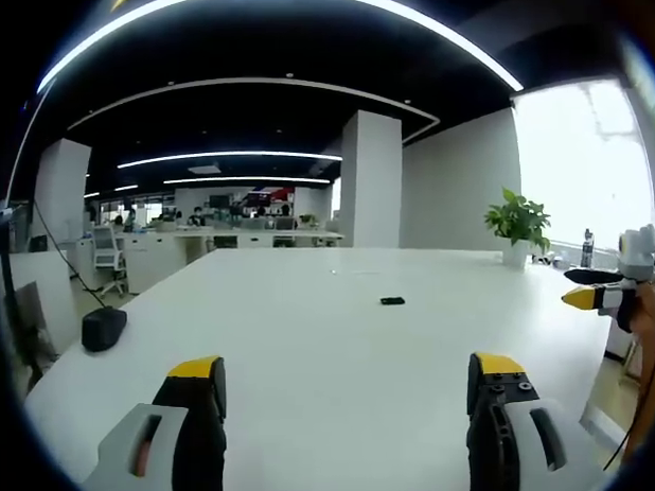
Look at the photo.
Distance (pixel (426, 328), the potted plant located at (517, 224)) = 36 in
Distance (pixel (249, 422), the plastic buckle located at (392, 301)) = 12 in
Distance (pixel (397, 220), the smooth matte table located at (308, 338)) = 124 in
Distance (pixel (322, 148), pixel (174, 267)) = 145 in
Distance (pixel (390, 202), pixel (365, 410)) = 126 in
